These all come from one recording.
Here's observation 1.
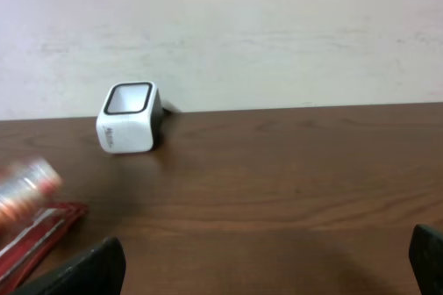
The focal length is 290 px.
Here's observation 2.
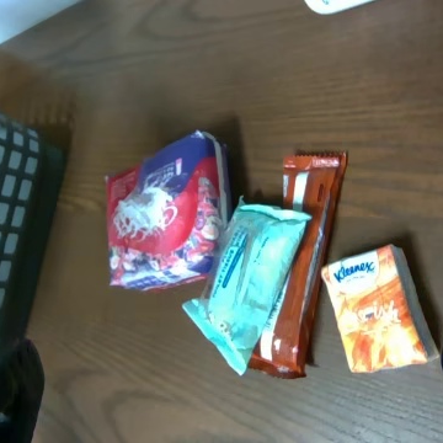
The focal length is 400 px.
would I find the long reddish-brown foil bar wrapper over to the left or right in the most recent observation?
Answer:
right
